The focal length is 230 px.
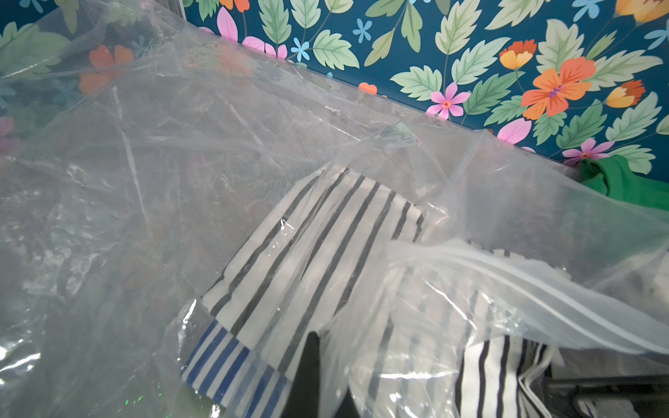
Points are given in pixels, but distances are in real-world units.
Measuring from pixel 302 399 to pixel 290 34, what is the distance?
443 millimetres

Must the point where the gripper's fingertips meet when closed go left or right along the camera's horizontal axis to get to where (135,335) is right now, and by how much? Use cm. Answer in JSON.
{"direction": "left", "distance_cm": 14.1}

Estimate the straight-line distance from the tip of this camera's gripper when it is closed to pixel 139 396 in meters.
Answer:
0.155

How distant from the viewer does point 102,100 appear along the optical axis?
0.269 meters

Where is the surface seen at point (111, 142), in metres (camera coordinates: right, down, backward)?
(-0.226, -0.063, -0.243)

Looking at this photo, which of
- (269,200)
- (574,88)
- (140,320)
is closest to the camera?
(140,320)

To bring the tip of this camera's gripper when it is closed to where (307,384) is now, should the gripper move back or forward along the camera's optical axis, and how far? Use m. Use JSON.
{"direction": "back", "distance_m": 0.028}

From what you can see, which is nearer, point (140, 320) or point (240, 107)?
point (140, 320)

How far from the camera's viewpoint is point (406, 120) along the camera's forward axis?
353 mm

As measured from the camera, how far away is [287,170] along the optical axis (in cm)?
26.5

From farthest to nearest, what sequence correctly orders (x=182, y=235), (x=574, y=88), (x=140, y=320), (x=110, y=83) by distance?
(x=574, y=88)
(x=110, y=83)
(x=182, y=235)
(x=140, y=320)

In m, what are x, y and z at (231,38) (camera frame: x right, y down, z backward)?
(-0.168, -0.274, -0.403)

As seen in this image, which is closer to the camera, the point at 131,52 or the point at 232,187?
the point at 232,187

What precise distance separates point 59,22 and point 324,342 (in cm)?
49.7

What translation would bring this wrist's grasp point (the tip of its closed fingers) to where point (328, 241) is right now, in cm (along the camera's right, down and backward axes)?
(-0.1, -2.1, -12.0)

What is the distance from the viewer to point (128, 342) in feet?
0.549

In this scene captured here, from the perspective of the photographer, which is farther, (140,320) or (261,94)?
(261,94)

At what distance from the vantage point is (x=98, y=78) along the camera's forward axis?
28.4cm

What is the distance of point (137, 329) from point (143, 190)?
118mm

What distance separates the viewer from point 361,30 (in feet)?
1.137

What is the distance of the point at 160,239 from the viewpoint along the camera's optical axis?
8.08 inches

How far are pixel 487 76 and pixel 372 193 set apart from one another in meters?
0.265

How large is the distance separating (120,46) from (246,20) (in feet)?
0.594

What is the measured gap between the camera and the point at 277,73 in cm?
35.8

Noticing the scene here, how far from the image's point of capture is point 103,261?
0.620ft

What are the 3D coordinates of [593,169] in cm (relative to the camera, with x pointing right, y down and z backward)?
(39.0, -5.2, -34.2)

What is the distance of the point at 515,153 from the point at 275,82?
1.292 ft
